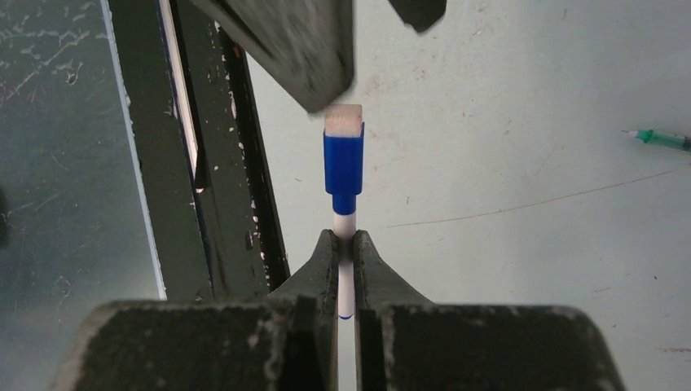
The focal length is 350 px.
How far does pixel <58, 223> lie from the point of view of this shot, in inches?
Looks like 15.4 in.
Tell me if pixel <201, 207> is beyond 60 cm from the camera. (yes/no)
no
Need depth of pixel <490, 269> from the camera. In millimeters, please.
258 mm from the camera.
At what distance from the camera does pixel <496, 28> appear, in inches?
9.7 in.
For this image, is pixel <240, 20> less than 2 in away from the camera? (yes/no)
no
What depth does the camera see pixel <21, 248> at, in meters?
Roughly 0.414 m.
